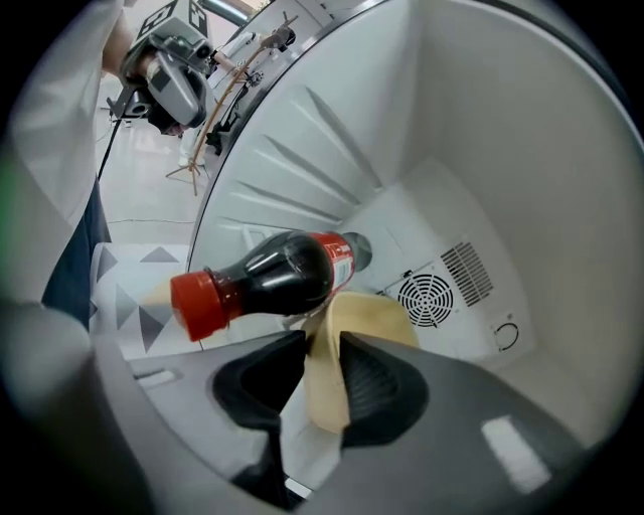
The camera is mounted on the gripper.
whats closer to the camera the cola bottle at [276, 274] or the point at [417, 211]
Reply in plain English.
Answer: For the cola bottle at [276, 274] versus the point at [417, 211], closer to the camera is the cola bottle at [276, 274].
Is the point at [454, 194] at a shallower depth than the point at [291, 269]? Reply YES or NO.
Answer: NO.
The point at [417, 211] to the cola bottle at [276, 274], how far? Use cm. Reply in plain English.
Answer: Going straight from the point at [417, 211] to the cola bottle at [276, 274] covers 21.5 centimetres.
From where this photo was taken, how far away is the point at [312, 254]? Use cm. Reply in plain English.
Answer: The point at [312, 254] has a depth from the camera of 9.2 centimetres.
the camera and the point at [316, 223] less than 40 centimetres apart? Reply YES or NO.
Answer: YES.
